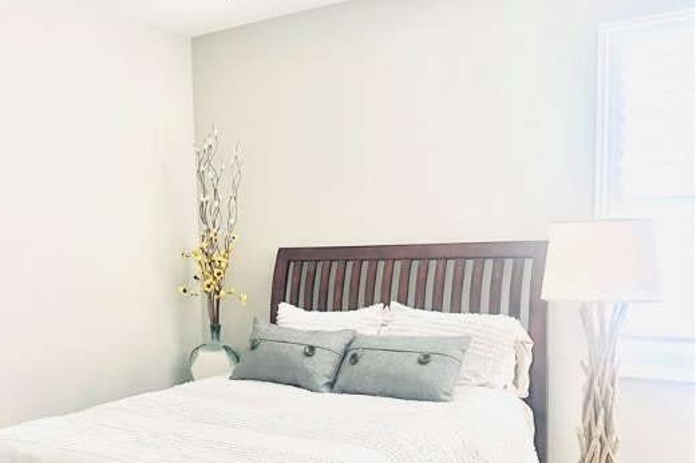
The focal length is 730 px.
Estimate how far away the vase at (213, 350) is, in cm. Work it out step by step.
Opposite edges: (213, 324), (213, 378)
Actual span ≈ 32.1 cm
Span in pixels = 378 - 324 = 54 px
Distance from the camera = focal length * actual span / span in pixels = 730 * 32.1 / 54 = 433.9 cm
